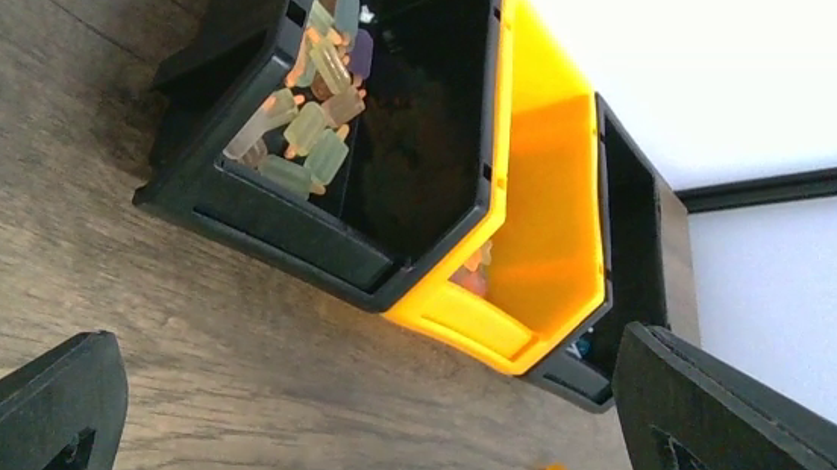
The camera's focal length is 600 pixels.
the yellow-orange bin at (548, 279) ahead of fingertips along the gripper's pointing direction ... 20.0 cm
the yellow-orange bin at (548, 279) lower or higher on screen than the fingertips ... higher
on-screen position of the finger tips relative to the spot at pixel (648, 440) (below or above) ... above
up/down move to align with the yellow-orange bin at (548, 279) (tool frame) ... down 13.5 cm
